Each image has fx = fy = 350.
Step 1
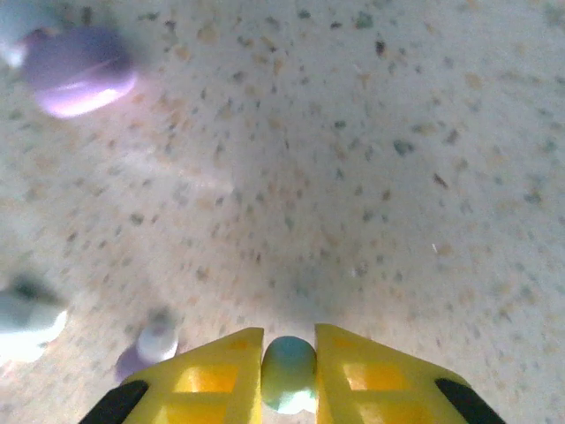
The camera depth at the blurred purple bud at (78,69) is 0.064 m.
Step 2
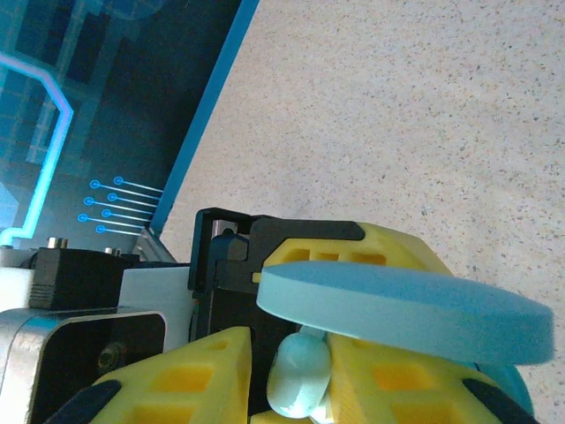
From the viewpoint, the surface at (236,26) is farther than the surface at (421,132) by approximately 0.292 m.
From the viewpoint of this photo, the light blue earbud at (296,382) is 0.080 m away.
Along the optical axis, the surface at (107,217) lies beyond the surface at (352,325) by 0.640 m.
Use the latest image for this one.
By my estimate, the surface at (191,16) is 0.628 m from the camera.
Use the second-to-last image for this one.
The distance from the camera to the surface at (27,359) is 0.135 m.
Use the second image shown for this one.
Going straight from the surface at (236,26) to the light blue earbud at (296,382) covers 0.718 m.
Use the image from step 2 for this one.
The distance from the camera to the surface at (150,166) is 0.707 m.
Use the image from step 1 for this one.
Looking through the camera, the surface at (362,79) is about 0.070 m away.
